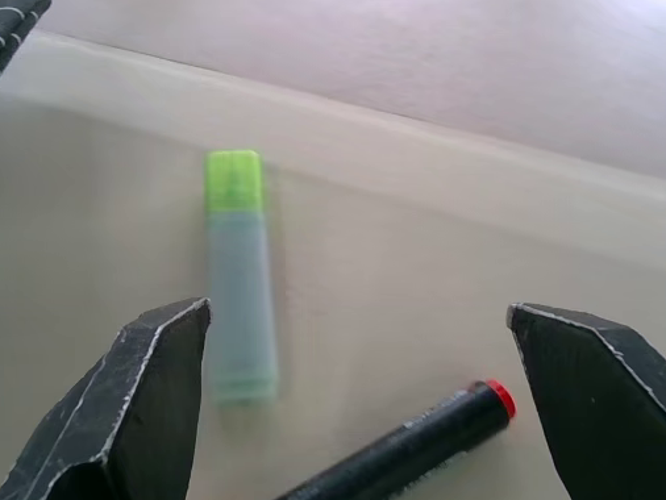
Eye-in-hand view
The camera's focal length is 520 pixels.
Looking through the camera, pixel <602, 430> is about 7 cm away.
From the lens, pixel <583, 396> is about 8 cm away.
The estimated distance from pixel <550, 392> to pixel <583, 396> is 1 cm.
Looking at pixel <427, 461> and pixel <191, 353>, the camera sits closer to pixel <191, 353>.
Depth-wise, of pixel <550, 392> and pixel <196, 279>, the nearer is pixel <550, 392>.
